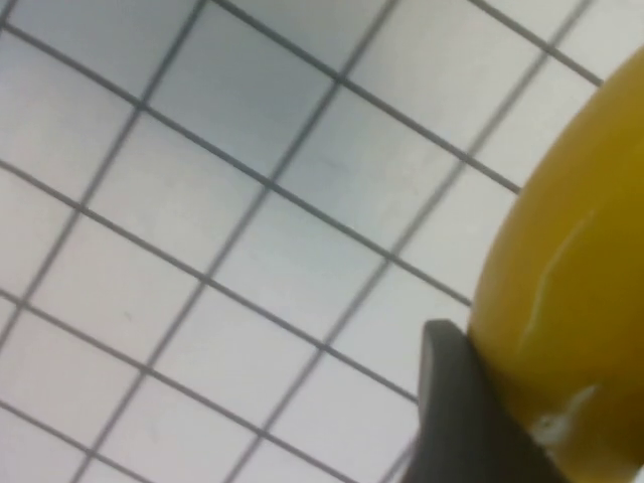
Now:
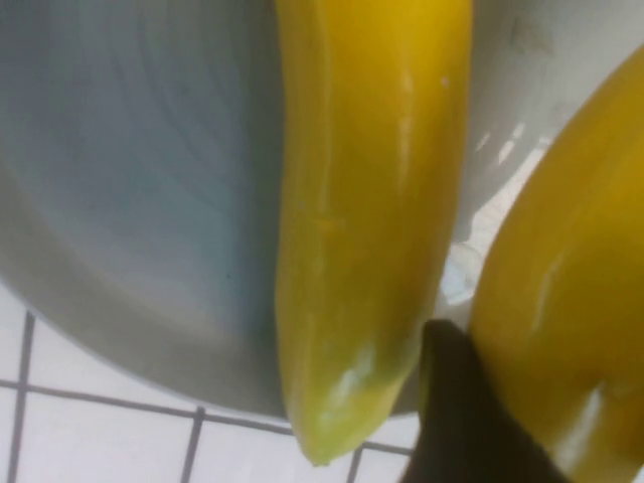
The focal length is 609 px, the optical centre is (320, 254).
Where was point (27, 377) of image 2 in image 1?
out of view
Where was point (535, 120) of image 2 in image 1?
out of view
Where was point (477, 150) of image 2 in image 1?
out of view
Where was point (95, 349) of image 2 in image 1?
out of view
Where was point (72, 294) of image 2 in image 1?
out of view
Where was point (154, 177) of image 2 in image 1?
out of view
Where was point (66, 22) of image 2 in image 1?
out of view
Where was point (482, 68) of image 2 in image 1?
out of view
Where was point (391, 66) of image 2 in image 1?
out of view
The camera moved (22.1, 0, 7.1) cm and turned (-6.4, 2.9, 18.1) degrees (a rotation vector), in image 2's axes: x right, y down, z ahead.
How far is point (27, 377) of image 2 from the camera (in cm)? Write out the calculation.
Match in image 1: out of view, so can't triangulate
Estimated depth ~ 17.1 cm
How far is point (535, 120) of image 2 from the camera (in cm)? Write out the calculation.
Match in image 1: out of view, so can't triangulate
Estimated depth ~ 15.6 cm
